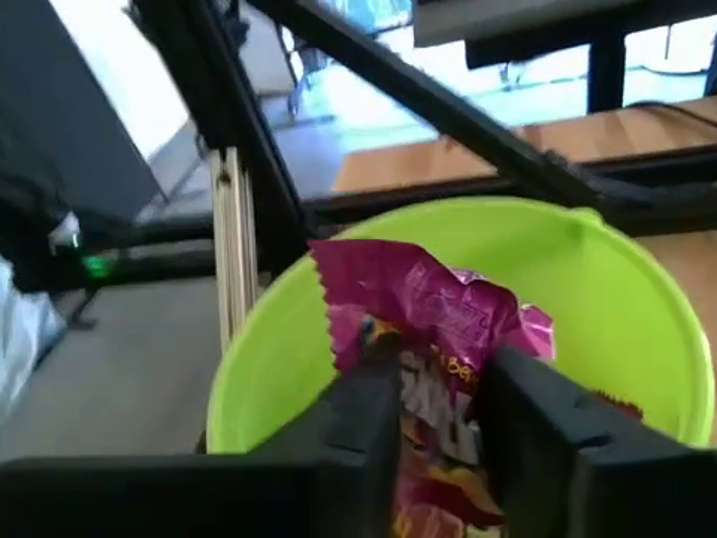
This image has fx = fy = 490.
1. Work out how far the purple packet at (426, 323) is from the camera's viewpoint.
0.09m
2. depth check: the spot at pixel (695, 230) vs the green pail at (629, 284), which is farther
The spot at pixel (695, 230)
3. Which one is closer up, the spot at pixel (153, 78) or the spot at pixel (35, 338)?
The spot at pixel (35, 338)
4. What's the distance to the spot at pixel (689, 73) from the camera position?
2.06m
5. How far off is the spot at pixel (342, 144) from whoever took this picture?
2.49m
6. the spot at pixel (38, 353) or the spot at pixel (44, 198) nearer to camera
The spot at pixel (44, 198)
7. Estimate how far the green pail at (629, 284) lies from the purple packet at (426, 323) in the physical scene.
0.10m
